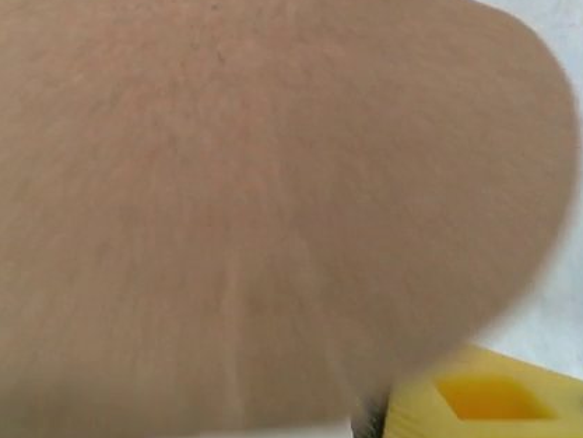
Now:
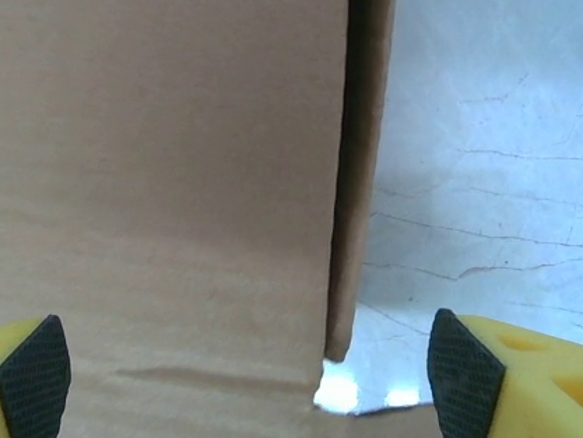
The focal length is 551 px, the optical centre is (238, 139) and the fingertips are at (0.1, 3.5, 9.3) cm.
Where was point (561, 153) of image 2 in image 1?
[556, 21]
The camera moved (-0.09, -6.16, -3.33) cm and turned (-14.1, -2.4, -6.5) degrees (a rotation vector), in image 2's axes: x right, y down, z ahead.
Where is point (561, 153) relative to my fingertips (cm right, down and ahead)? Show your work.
Match in image 1: (556, 21)
Lens distortion: small
Corrected for the turn = (556, 21) rotated by (14.1, 2.4, 6.5) degrees = (636, -93)
Parallax in y = -93 - 153 = -246 px
Pixels from centre = -93 - 139 = -232 px
Depth = (focal length * move down - pixels from centre * move ahead) / parallax = (551 * (-6.16) - (-232) * (-3.33)) / (-246) = (-3394.16 - 772.56) / (-246) = -4166.72 / (-246) = 16.9 cm
Right of the camera = (x - centre x) * depth / focal length = (561 - 238) * 16.9 / 551 = 9.9 cm
Down from the camera = (y - centre y) * depth / focal length = (153 - 139) * 16.9 / 551 = 0.4 cm
Offset = (right, down, depth) - fingertips = (9.9, 0.4, 16.9) - (0.1, 3.5, 9.3) = (9.8, -3.1, 7.6) cm
If I closed now, would that point be between the fingertips? no
